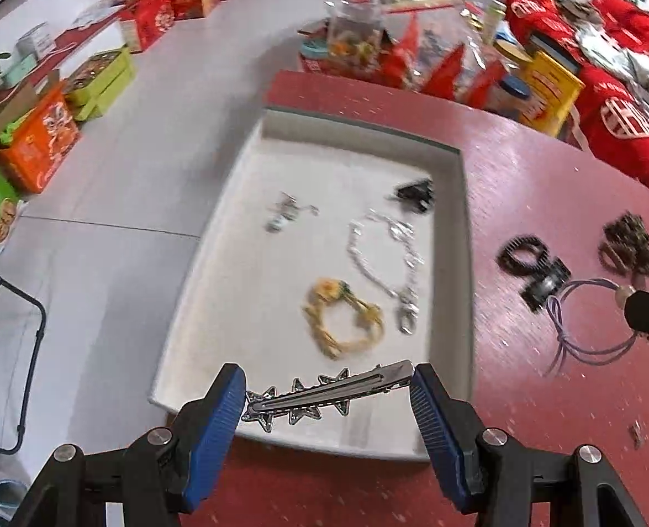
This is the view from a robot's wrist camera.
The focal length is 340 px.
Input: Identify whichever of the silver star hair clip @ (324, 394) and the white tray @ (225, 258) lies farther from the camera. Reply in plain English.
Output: Between the silver star hair clip @ (324, 394) and the white tray @ (225, 258), the more distant from the lens is the white tray.
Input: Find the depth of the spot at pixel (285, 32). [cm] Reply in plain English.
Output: The spot at pixel (285, 32) is at a depth of 163.1 cm.
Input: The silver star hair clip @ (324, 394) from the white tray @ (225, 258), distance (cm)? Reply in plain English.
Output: The actual distance between the silver star hair clip @ (324, 394) and the white tray @ (225, 258) is close to 18.1 cm.
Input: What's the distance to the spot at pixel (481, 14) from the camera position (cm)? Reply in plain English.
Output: The camera is separated from the spot at pixel (481, 14) by 79.4 cm.
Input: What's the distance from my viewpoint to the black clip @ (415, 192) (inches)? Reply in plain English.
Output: The black clip @ (415, 192) has a depth from the camera of 12.1 in.
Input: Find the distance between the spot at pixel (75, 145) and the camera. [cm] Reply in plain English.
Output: Along the camera's viewing axis, the spot at pixel (75, 145) is 108.7 cm out.
